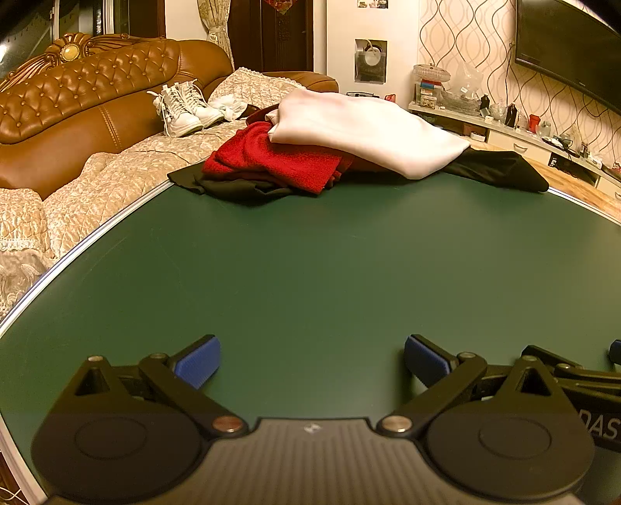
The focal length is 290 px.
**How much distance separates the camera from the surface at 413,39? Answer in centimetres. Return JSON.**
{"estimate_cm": 150.8}

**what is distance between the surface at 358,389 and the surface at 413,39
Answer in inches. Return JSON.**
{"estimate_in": 90.8}

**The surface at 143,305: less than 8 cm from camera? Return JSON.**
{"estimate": false}

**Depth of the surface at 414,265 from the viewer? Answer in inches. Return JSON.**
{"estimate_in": 7.9}

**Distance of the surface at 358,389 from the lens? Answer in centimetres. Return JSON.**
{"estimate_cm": 12.9}

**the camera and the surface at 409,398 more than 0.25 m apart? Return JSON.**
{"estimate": false}

